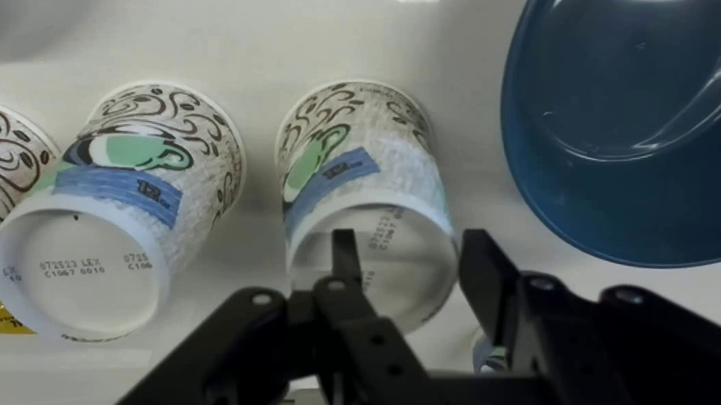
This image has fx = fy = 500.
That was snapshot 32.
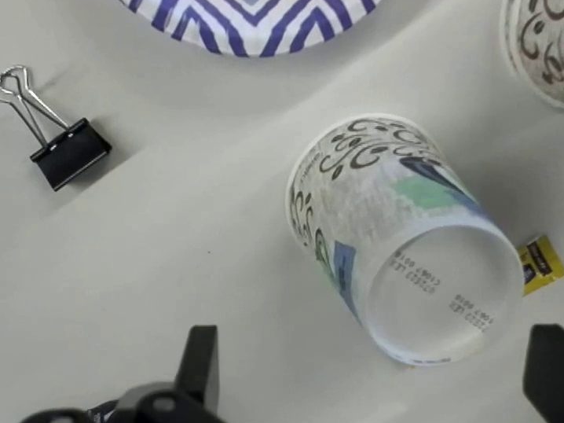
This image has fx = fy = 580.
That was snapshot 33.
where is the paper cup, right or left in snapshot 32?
left
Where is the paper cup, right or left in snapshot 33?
right
